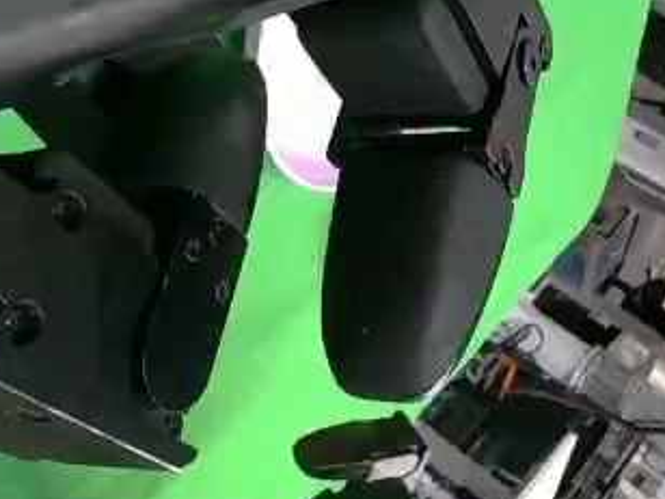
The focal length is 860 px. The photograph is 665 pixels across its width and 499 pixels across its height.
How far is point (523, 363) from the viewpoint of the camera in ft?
9.234

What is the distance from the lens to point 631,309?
3069 mm

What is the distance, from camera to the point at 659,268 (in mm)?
3266

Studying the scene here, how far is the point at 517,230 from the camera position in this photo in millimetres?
738

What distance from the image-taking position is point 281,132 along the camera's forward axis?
38.4 cm

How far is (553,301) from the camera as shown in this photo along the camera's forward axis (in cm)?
310.4

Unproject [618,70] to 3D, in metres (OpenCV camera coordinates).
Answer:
(0.254, -0.160, 0.729)

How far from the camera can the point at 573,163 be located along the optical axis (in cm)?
76.3

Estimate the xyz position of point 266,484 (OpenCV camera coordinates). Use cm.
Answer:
(-4.4, 16.2, 60.7)

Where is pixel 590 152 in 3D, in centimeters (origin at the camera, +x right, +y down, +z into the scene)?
(24.6, -9.3, 78.9)

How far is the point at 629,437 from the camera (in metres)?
2.797

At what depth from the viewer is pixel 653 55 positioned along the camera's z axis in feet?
9.077
